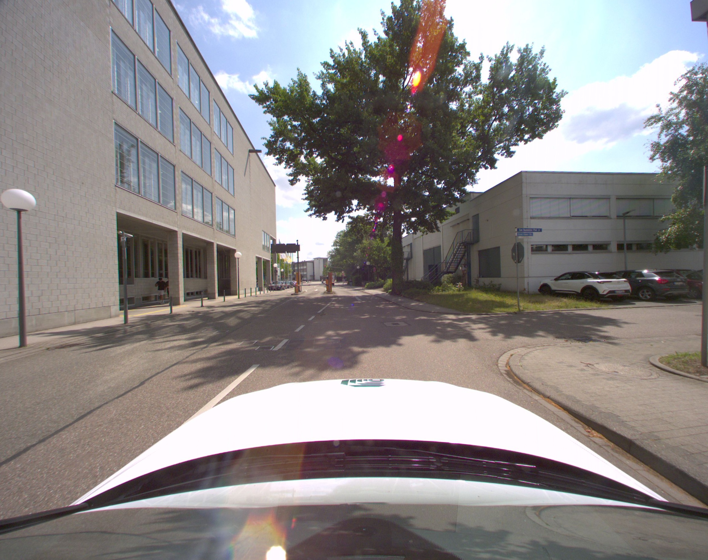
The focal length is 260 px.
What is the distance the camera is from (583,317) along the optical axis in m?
8.77

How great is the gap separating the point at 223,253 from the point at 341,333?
93.8 ft

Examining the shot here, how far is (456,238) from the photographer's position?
26.3 metres

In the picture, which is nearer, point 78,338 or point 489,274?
point 78,338

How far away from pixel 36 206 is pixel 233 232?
70.4 ft

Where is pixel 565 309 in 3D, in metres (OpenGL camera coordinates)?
(8.49, -1.26, -10.90)

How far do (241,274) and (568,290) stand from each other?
28.5 meters

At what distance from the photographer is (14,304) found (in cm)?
807

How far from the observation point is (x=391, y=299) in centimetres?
1703

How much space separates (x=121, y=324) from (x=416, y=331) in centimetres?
1082

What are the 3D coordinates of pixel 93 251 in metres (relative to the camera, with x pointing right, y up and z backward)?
(-10.88, 1.11, -10.85)

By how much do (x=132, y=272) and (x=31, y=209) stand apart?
1140cm

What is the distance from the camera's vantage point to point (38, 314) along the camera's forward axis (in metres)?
8.74

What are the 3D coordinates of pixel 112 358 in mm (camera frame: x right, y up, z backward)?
(-5102, -1630, -5480)

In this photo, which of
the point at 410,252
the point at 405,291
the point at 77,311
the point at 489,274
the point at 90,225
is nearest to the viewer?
the point at 77,311

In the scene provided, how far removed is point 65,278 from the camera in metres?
9.69

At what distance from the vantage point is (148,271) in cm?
2063

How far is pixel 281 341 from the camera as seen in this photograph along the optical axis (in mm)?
6421

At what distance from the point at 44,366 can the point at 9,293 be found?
5.32m

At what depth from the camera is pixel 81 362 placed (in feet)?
17.4

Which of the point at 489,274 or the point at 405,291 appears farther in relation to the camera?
the point at 489,274

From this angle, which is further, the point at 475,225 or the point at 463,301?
the point at 475,225

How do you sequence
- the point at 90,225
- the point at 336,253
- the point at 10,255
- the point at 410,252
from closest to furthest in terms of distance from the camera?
the point at 10,255
the point at 90,225
the point at 410,252
the point at 336,253
